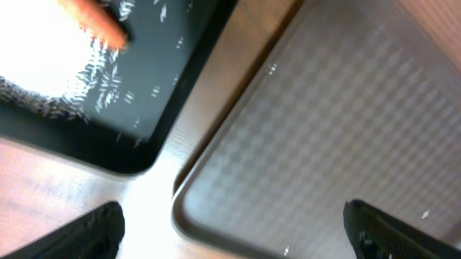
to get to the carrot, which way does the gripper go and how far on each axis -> Left: 100 mm, then up: 71 mm, then forward: 111 mm.
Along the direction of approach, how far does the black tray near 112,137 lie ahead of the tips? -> 115 mm.
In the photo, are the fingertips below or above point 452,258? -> Above.
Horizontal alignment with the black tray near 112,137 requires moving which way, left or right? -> Left.
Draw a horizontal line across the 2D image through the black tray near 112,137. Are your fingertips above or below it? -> Below.
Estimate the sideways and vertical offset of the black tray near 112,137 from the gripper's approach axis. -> Left: 108 mm, then down: 27 mm.
